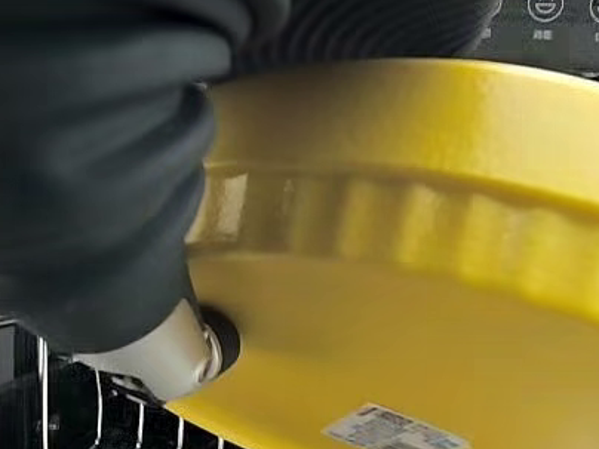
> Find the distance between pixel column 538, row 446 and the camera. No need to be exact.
Around 14 cm
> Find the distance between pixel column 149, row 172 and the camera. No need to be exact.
Around 6 cm
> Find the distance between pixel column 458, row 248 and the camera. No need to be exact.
Around 7 cm
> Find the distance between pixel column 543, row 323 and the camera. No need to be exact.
Around 8 cm
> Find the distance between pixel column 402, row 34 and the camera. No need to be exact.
Around 8 cm
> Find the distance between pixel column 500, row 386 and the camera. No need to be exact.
Around 11 cm
